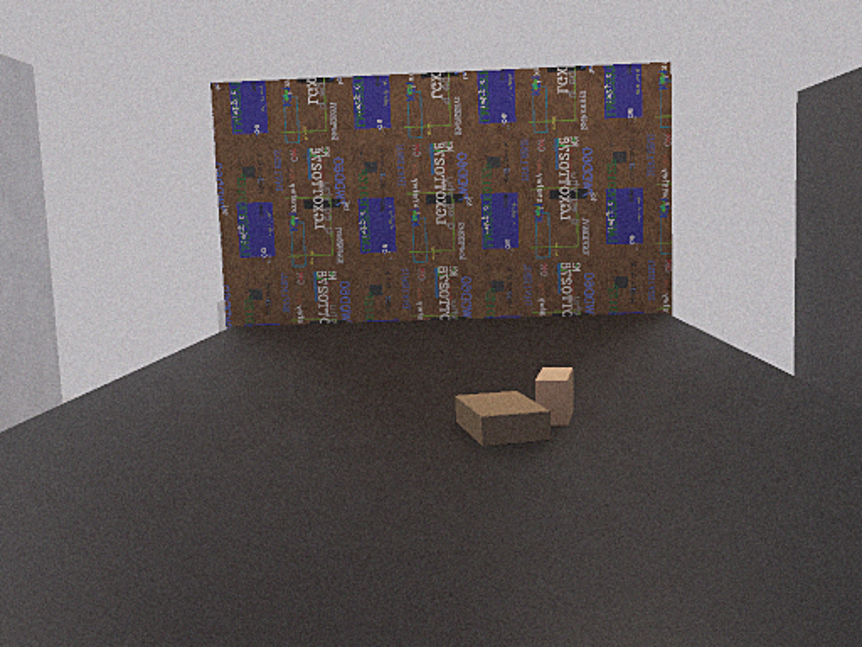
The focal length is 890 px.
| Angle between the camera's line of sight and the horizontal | 7° |
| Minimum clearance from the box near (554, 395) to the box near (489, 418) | 5 mm |
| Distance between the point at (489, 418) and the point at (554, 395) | 85 mm |
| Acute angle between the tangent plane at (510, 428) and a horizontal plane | 90° |
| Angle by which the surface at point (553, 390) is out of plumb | 1° |
